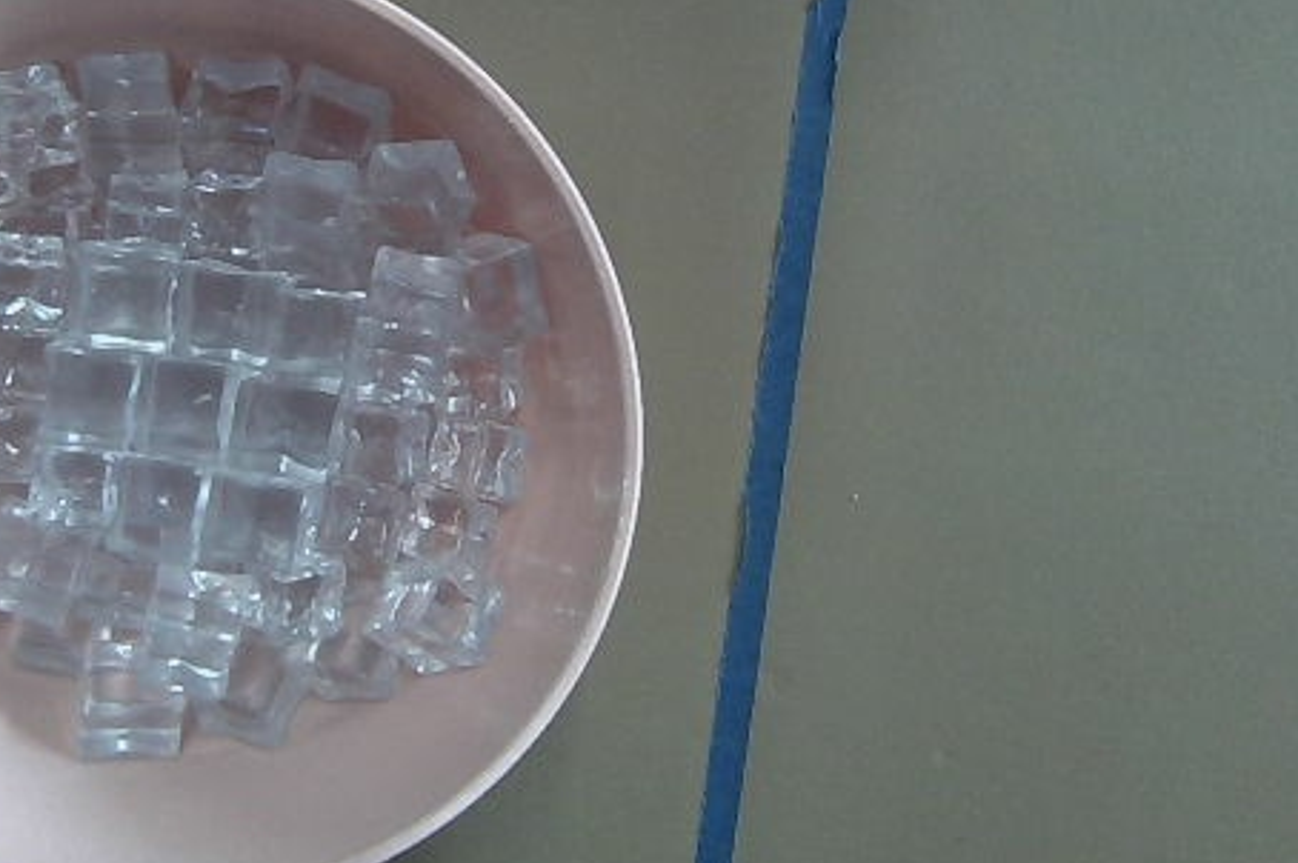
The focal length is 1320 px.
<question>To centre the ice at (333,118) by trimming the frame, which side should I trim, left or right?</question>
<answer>right</answer>
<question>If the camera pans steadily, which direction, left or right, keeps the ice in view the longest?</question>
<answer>left</answer>
